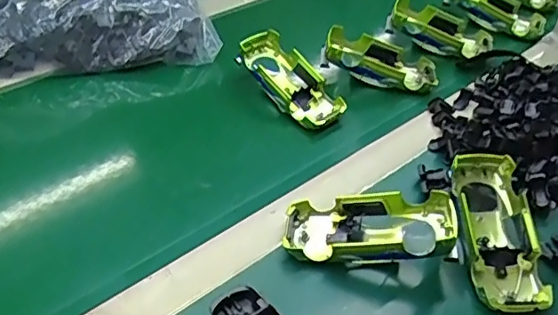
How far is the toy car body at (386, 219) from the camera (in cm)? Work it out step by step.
Edges: (285, 232), (458, 224)
Real span ≈ 13.8 cm
Span in the image = sqrt((458 - 285)^2 + (232 - 224)^2) = 173 px
Focal length ≈ 550 px
Distance from the camera = focal length * real span / span in the image = 550 * 13.8 / 173 = 43.9 cm
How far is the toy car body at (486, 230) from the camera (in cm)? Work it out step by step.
Edges: (475, 153), (520, 313)
Real span ≈ 13.5 cm
Span in the image = sqrt((520 - 475)^2 + (313 - 153)^2) = 166 px
Distance from the camera = focal length * real span / span in the image = 550 * 13.5 / 166 = 44.7 cm
